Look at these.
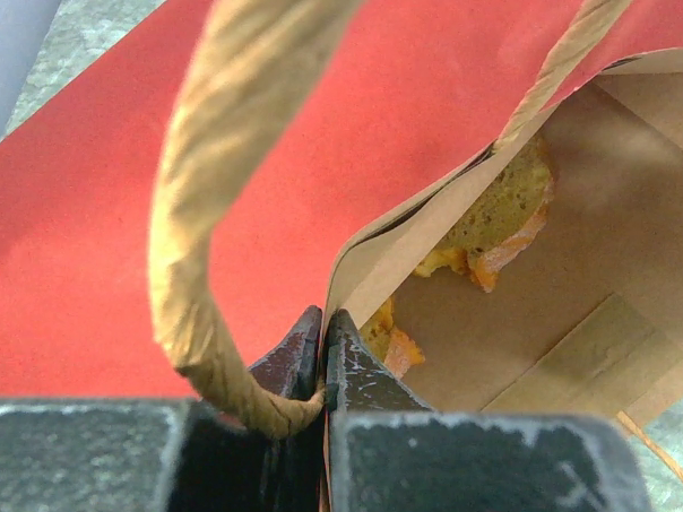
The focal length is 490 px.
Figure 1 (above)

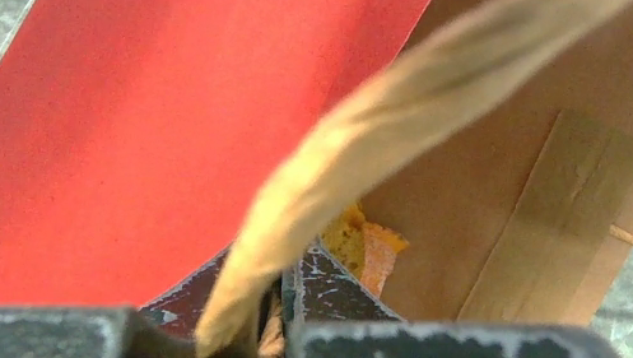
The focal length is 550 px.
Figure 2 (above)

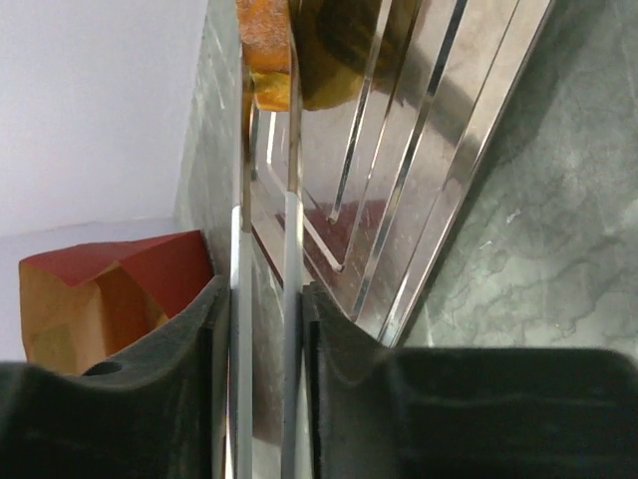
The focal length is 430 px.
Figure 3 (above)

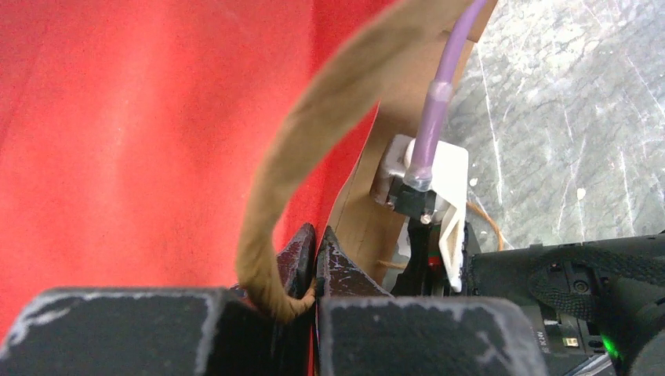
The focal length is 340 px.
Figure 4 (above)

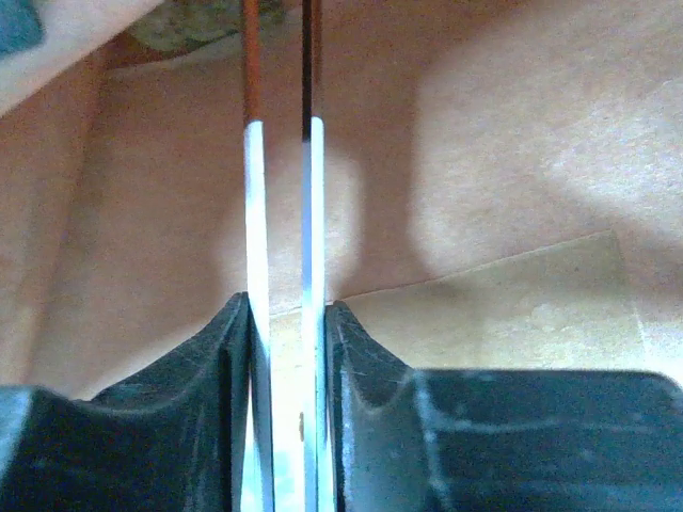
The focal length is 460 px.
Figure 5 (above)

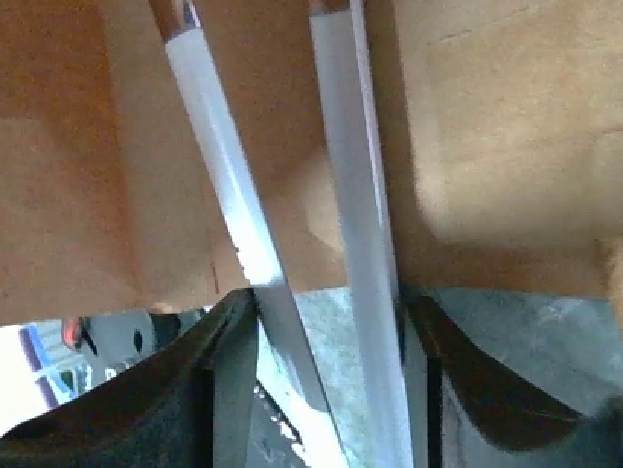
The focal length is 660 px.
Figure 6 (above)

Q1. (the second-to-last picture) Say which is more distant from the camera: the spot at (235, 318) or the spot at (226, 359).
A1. the spot at (235, 318)

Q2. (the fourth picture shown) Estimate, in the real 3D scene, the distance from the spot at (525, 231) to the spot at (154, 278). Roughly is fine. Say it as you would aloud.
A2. three hundred eighteen millimetres

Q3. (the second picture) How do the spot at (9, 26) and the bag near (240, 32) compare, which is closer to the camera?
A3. the bag near (240, 32)

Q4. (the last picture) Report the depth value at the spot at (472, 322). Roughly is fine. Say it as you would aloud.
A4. one hundred forty-one millimetres

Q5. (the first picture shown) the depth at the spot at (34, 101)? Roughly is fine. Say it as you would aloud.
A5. three hundred seventy-five millimetres

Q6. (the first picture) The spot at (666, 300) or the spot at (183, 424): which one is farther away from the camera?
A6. the spot at (666, 300)

